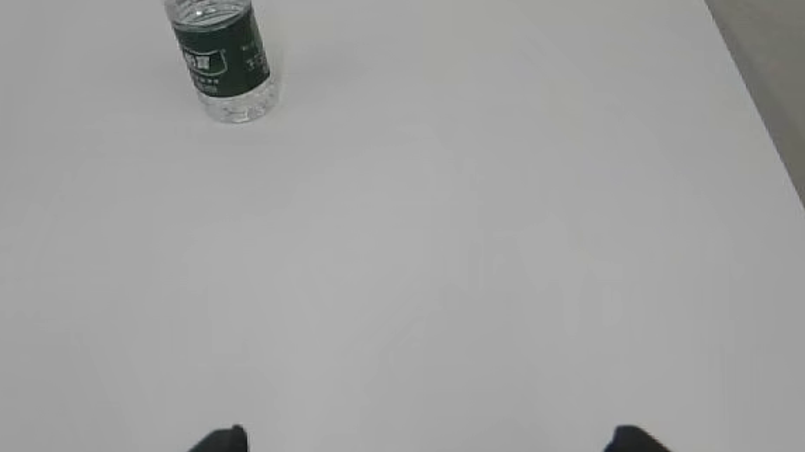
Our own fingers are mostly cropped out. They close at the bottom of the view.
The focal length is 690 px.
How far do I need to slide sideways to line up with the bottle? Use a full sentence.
The lateral offset of the bottle from the gripper fingertips is 132 mm to the left.
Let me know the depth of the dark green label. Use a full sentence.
From the viewpoint of this photo, the dark green label is 495 mm away.
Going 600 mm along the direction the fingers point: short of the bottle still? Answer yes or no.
no
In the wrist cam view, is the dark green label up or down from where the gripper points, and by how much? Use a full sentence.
The end-effector-frame vertical offset from the gripper line to the dark green label comes out to 30 mm up.
